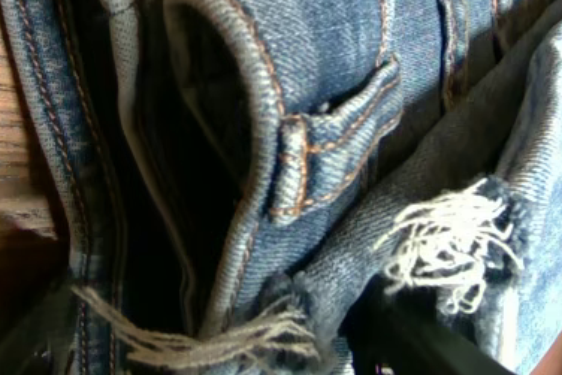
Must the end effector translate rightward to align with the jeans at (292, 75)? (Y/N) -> Y
